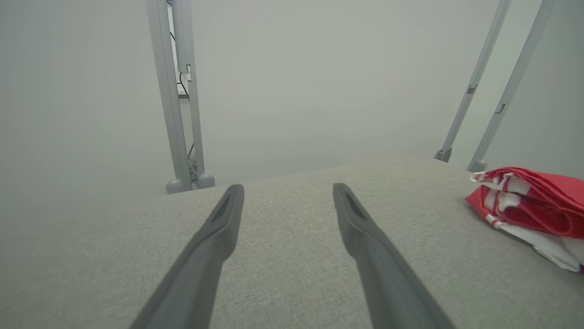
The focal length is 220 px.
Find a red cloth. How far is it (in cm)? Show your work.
Location: (538, 214)
Endpoints: (523, 226), (533, 171)
Size in the image = √((533 − 523)² + (226 − 171)²) = 56 px
True size ≈ 6.6 cm
Depth = focal length × true size / size in the image = 220 × 6.6 / 56 = 25.9 cm
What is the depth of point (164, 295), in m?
0.054
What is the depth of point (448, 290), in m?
0.193
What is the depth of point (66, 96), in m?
0.396
